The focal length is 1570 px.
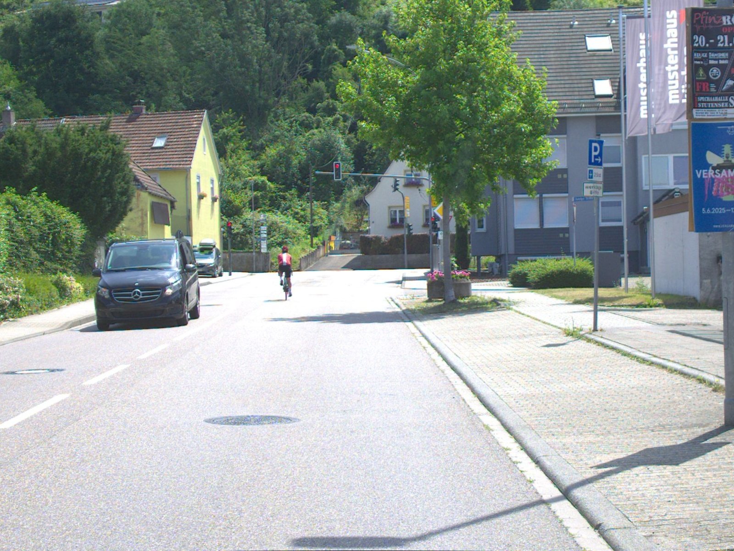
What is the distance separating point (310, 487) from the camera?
10056 millimetres

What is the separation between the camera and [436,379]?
732 inches

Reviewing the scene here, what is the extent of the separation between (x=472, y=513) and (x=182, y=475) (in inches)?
92.2

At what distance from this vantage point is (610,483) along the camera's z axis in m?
10.1

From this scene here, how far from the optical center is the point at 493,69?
1424 inches

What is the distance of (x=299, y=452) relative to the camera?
11.8m

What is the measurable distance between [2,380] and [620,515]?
38.0 ft

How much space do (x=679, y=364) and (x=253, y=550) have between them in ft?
34.8

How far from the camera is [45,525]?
874 cm

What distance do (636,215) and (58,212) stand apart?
3140 cm

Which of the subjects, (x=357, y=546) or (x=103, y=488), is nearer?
(x=357, y=546)

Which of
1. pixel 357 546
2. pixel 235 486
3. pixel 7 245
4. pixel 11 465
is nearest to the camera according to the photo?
pixel 357 546

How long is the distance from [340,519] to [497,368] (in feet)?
34.9

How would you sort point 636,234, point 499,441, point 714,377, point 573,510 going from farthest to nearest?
point 636,234
point 714,377
point 499,441
point 573,510

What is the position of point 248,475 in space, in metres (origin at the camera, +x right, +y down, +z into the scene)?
(-0.80, 1.35, 10.65)

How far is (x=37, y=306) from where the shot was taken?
1469 inches

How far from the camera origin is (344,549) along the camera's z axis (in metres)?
8.09

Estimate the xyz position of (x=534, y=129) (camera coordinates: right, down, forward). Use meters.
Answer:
(3.85, -3.33, 36.16)

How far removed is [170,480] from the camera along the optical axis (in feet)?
34.2

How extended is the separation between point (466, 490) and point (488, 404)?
5.65 metres

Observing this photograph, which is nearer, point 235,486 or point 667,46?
point 235,486

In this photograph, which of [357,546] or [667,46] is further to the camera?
[667,46]

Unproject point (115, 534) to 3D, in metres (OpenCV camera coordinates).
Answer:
(-1.35, 1.38, 8.42)
